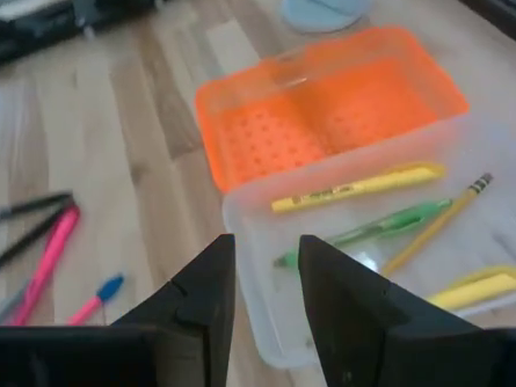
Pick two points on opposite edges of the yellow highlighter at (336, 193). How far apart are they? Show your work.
True size ≈ 13.9 cm
Edge pixels: (273, 209), (443, 167)
Size in pixels = sqrt((443 - 273)^2 + (209 - 167)^2) = 175 px
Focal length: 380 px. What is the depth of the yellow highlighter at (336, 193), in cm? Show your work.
Depth = focal length * true size / size in pixels = 380 * 13.9 / 175 = 30.2 cm
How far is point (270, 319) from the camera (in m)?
0.273
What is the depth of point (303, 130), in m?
0.357
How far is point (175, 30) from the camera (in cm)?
49.6
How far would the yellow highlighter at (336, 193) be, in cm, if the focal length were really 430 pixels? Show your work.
Depth = focal length * true size / size in pixels = 430 * 13.9 / 175 = 34.2 cm
